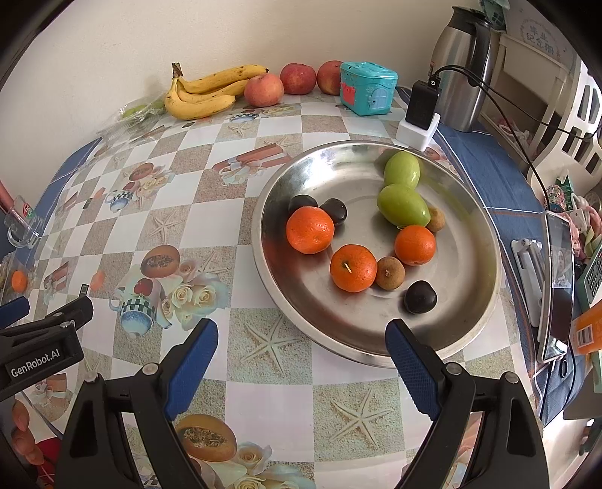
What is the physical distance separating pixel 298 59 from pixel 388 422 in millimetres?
607

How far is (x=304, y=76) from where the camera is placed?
335 mm

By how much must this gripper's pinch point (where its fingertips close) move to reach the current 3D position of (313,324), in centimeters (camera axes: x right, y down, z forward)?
(0.8, 0.6, 1.7)

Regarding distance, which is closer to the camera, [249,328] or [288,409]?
[288,409]

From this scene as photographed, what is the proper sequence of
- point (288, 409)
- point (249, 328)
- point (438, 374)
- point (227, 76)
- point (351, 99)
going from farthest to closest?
point (227, 76) → point (351, 99) → point (249, 328) → point (288, 409) → point (438, 374)

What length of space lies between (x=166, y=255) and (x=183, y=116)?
1.023 feet

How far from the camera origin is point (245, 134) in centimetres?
30.2

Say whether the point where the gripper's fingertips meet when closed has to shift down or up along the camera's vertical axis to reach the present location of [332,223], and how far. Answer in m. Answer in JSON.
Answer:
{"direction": "up", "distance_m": 0.066}

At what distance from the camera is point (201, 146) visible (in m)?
0.297

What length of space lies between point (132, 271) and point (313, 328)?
0.668 ft

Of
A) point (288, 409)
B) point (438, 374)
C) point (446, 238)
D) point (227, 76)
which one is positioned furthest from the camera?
point (227, 76)

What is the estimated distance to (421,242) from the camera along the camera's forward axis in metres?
0.167

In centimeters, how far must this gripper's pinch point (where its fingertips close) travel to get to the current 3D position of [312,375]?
5.6

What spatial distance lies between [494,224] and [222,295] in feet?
1.040

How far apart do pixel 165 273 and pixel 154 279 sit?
14mm

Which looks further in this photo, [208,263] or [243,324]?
[208,263]

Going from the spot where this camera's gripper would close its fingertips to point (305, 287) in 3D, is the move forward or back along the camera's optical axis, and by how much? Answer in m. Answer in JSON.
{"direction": "forward", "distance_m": 0.056}

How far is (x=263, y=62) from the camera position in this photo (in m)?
0.366

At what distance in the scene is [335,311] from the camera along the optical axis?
177 millimetres

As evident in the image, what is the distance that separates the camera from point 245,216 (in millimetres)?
228

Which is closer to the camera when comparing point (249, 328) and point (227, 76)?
point (249, 328)

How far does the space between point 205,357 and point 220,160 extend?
263mm

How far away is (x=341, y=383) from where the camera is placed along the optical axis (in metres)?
0.150

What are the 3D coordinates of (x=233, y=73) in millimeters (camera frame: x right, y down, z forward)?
(-131, -364, 331)

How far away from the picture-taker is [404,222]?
0.626 ft

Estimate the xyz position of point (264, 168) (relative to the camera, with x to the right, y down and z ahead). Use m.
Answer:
(-0.043, -0.109, 0.261)

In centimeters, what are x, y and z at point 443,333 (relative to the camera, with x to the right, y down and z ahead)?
(11.2, 5.9, 14.9)
